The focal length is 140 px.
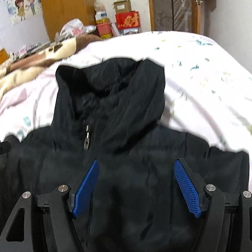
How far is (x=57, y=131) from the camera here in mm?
275

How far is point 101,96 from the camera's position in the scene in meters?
0.350

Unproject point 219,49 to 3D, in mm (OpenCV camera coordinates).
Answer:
(436, -371, 456)

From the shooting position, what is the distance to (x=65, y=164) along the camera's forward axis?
20.2 centimetres

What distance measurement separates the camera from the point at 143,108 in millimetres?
227

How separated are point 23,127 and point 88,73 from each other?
279 millimetres

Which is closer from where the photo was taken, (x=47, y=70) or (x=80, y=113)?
(x=80, y=113)

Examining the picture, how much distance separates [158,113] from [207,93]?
14.8 cm

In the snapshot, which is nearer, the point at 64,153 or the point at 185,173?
the point at 185,173

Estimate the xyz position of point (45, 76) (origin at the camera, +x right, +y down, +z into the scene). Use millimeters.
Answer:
(-435, -262, 600)

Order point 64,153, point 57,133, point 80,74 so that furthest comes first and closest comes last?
point 80,74 → point 57,133 → point 64,153

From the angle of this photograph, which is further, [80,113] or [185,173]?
[80,113]

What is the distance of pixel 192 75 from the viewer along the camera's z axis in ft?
1.112

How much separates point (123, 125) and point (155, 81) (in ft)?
0.322

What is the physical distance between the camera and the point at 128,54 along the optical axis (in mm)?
548

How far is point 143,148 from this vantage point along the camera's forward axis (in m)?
0.214

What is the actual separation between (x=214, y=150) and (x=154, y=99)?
133 millimetres

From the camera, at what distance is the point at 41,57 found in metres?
0.691

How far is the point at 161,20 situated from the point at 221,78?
2499mm

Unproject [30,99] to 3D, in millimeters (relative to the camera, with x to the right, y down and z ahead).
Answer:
(-413, -114, 474)

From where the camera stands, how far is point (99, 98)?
0.345m

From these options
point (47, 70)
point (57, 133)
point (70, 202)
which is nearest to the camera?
point (70, 202)

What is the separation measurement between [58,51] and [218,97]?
0.901 metres
